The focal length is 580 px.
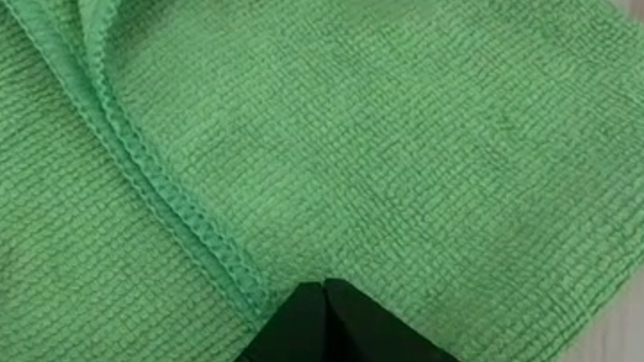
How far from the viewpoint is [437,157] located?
129mm

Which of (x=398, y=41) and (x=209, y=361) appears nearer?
(x=209, y=361)

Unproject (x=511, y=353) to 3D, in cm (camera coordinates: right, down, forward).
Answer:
(3.6, 3.3, 11.2)

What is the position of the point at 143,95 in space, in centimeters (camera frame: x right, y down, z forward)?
(-3.7, -1.8, 11.8)

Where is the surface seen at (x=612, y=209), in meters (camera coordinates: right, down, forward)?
(0.062, 0.006, 0.129)

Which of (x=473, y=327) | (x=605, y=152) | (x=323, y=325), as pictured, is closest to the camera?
(x=323, y=325)

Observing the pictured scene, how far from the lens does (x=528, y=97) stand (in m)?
0.14

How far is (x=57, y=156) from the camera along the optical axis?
11.0 cm

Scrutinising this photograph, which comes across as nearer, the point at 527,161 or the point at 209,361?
the point at 209,361

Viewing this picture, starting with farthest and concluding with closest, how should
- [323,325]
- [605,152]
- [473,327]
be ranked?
[605,152], [473,327], [323,325]

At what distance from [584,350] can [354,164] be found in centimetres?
6.3

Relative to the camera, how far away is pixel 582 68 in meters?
0.14

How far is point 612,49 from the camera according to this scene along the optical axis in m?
0.15

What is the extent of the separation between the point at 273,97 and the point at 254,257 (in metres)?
0.04

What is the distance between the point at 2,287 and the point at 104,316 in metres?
0.02

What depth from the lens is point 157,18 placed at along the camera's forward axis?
0.13m

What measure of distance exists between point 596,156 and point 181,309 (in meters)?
0.10

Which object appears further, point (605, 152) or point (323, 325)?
point (605, 152)

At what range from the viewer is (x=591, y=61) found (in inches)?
5.73

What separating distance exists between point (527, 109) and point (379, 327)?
7.6 cm

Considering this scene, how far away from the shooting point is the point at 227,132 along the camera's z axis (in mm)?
120

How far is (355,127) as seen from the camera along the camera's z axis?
127mm
